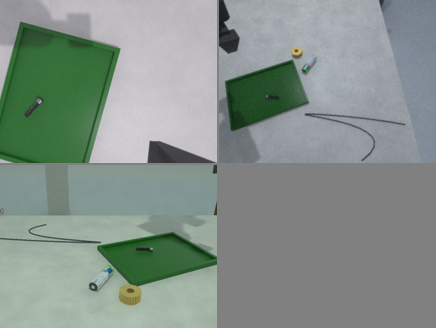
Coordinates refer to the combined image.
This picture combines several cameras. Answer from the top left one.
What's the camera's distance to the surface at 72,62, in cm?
33cm from the camera.

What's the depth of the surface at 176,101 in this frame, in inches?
It's 14in away.

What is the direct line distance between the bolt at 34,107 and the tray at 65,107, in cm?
That's roughly 5cm.

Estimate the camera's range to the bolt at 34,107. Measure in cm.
Estimated at 32cm.

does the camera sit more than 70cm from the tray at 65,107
nope

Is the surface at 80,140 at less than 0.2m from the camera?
nope

